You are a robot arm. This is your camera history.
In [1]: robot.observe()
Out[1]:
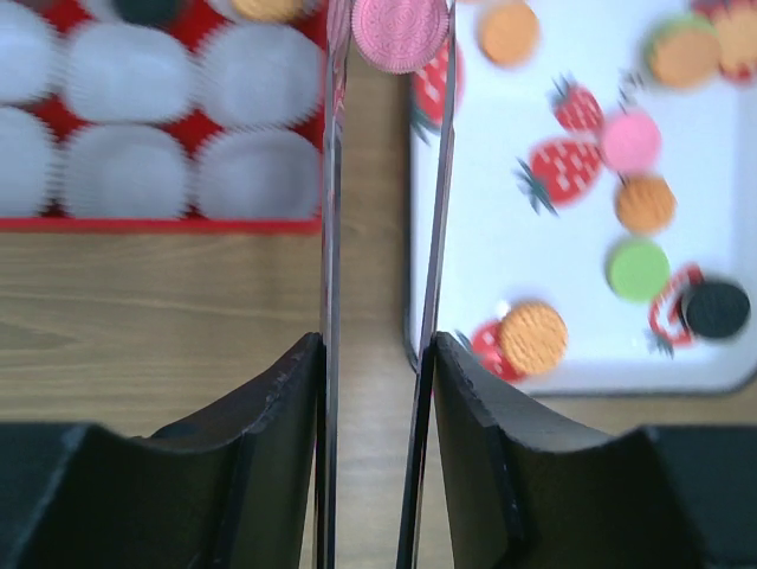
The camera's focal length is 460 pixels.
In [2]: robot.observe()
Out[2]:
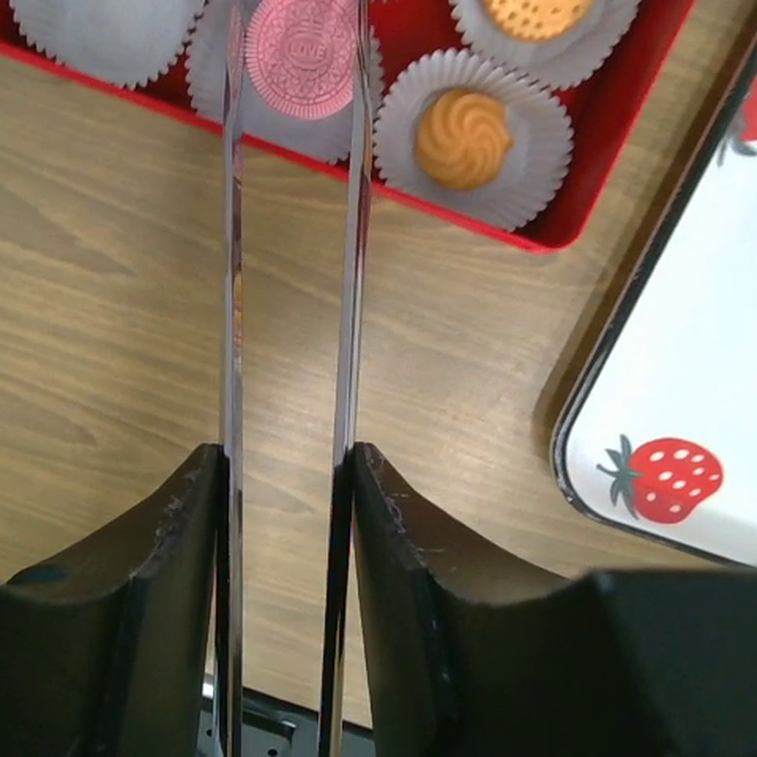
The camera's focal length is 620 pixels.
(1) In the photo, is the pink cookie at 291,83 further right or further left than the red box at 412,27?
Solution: left
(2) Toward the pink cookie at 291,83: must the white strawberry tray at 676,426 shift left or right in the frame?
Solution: left
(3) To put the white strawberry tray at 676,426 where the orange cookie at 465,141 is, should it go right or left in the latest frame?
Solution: left
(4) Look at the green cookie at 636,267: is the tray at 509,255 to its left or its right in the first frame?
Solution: left
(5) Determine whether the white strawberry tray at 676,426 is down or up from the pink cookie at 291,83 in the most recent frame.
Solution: down
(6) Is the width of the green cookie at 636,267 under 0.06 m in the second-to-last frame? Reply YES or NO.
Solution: YES
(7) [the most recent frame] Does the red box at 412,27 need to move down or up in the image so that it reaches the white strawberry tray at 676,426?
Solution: down
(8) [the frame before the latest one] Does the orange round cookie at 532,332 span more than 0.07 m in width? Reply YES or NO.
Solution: NO
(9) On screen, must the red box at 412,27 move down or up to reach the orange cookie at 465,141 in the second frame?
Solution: down
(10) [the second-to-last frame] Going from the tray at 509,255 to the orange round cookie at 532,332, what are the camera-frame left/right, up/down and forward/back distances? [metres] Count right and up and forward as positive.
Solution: (+0.01, -0.05, -0.01)
